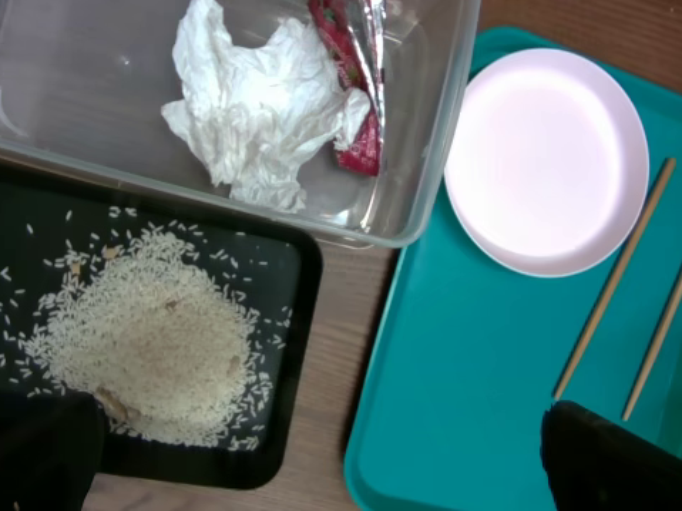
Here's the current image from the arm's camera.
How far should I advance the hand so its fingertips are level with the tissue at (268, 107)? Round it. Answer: 0.27 metres
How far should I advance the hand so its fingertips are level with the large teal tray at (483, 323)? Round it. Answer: 0.26 metres
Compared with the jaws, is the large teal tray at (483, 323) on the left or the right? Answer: right
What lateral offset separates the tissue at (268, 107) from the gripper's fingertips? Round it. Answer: 0.04 metres to the left
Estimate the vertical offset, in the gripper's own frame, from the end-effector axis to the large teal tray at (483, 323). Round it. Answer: 0.15 metres down
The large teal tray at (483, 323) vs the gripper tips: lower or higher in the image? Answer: higher
